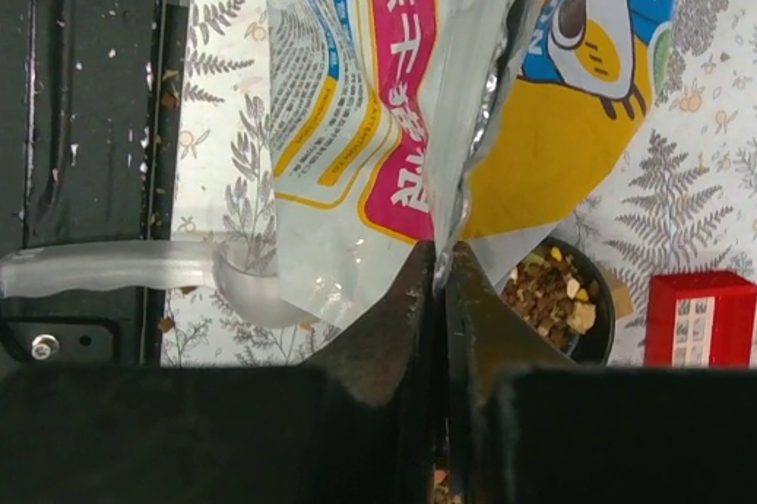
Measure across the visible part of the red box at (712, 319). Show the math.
Real size ~ 7.3 cm
Endpoints: (646, 319), (754, 319)
Size in pixels = 754 - 646 = 108 px
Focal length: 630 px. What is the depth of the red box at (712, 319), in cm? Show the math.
Distance from the camera = focal length * real size / size in pixels = 630 * 7.3 / 108 = 42.6 cm
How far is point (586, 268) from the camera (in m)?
0.385
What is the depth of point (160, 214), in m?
0.365
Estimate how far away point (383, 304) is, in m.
0.102
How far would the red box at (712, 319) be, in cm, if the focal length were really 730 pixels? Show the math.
Distance from the camera = focal length * real size / size in pixels = 730 * 7.3 / 108 = 49.3 cm
